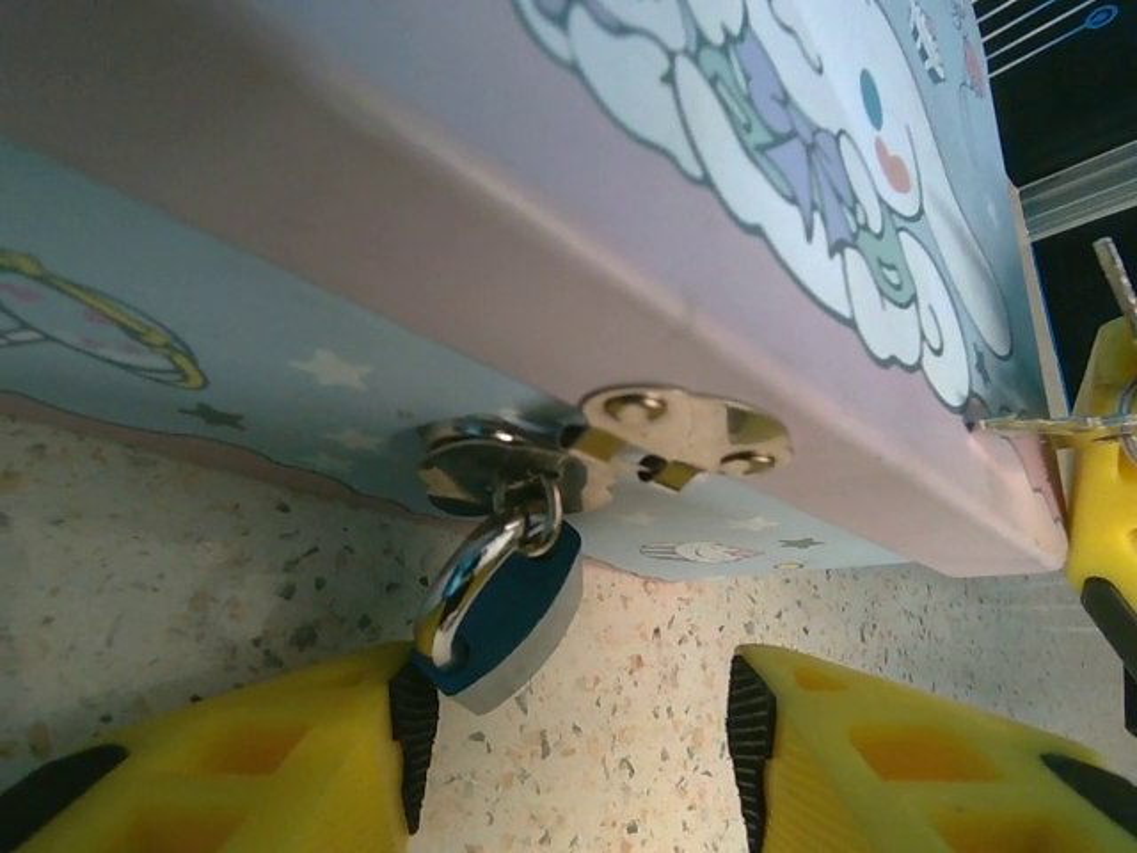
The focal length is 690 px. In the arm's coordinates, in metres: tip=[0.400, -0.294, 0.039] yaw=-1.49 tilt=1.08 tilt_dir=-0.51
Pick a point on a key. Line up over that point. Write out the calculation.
Key: pixel (1033, 427)
Going straight down, the gripper lands at: (458, 678)
Error right in the picture ≈ 0.027 m
Error up in the picture ≈ 0.030 m
Picture right, in the arm's axes = (cos(yaw), sin(yaw)) = (cos(-1.49), sin(-1.49)) = (0.081, -0.997)
Picture up, in the arm's axes = (-sin(yaw), cos(yaw)) = (0.997, 0.081)
Move = error right × picture right + error up × picture up = 0.027 × (0.081, -0.997) + 0.030 × (0.997, 0.081) = (0.032, -0.024) m
New position = tip + move = (0.400, -0.294) + (0.032, -0.024) = (0.432, -0.318) m
Length of the move = √(0.032² + (-0.024)²) = 0.040 m
Lined up already (within 0.02 m)? 0.040 ≥ 0.02, so no
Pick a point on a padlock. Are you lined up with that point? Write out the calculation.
Padlock: pixel (503, 613)
Going straight down, the gripper lands at: (458, 678)
Error right in the picture ≈ -0.020 m, ignoring height (the point only appears right of the landing spot because of the viewpoint)
Error up in the picture ≈ 0.007 m
Picture right, in the arm's axes = (cos(yaw), sin(yaw)) = (cos(-1.49), sin(-1.49)) = (0.081, -0.997)
Picture up, in the arm's axes = (-sin(yaw), cos(yaw)) = (0.997, 0.081)
Move = error right × picture right + error up × picture up = -0.020 × (0.081, -0.997) + 0.007 × (0.997, 0.081) = (0.005, 0.021) m
New position = tip + move = (0.400, -0.294) + (0.005, 0.021) = (0.405, -0.273) m
Length of the move = √(0.005² + 0.021²) = 0.022 m
Lined up (within 0.02 m)? 0.022 ≥ 0.02, so no
